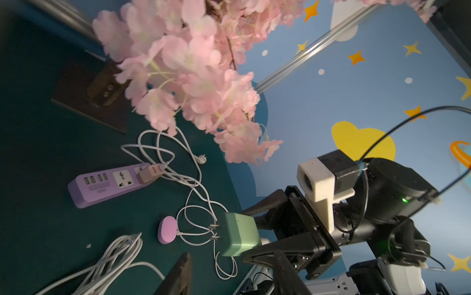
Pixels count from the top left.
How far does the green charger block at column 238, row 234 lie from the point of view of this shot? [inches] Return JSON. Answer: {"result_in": 6.8}
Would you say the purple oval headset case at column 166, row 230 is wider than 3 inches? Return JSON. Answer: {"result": false}
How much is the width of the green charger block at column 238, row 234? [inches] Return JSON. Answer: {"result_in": 1.8}
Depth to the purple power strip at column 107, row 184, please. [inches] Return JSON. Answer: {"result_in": 12.4}
